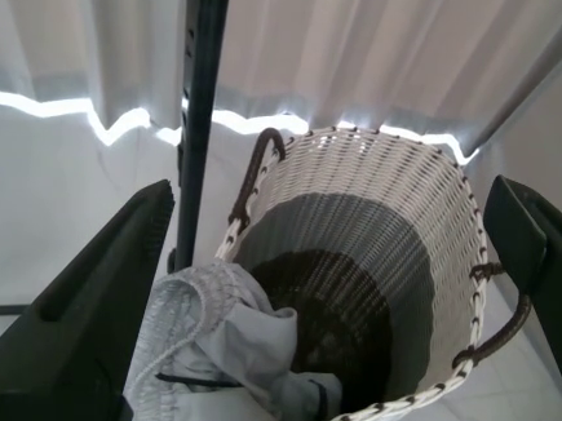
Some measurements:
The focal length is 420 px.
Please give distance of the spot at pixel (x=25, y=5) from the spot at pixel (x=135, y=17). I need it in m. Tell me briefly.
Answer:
About 0.237 m, straight-line.
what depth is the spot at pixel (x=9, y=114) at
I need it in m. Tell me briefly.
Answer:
Roughly 1.092 m from the viewpoint.
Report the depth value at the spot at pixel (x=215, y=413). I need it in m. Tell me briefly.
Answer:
It's about 0.365 m away.
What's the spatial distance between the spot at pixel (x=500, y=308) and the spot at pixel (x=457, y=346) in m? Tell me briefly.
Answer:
They're about 0.644 m apart.
